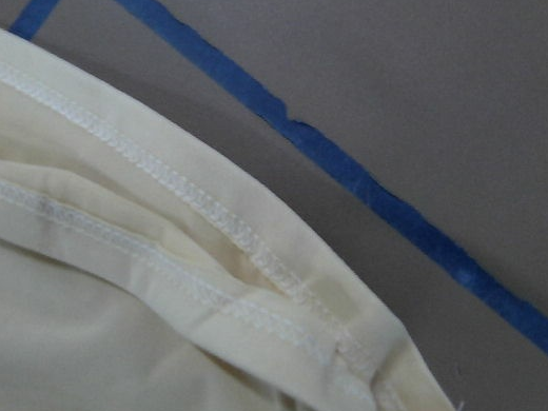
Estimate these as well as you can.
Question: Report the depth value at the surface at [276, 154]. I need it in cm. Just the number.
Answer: 17.6

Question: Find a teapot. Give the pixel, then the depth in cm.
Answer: not in frame

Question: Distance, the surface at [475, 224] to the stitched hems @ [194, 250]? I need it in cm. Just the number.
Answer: 9.7

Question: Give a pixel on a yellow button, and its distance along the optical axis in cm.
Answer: not found

